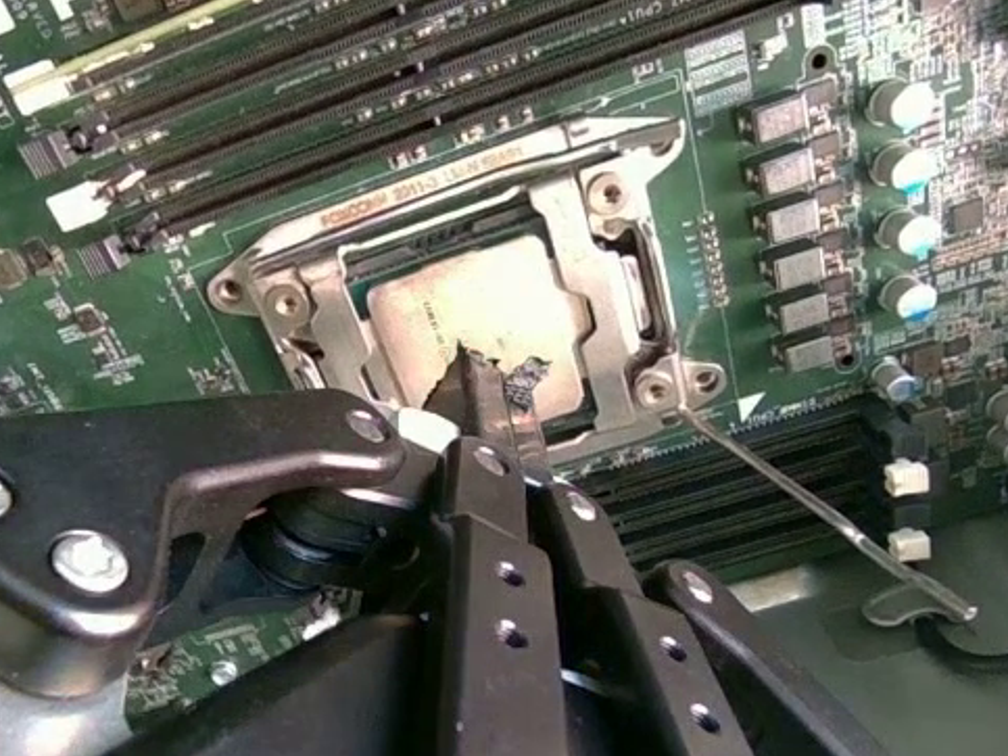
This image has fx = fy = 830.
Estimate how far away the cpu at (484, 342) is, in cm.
17.8
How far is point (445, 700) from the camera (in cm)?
7.4
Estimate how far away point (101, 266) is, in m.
0.16
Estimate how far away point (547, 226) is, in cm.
16.3
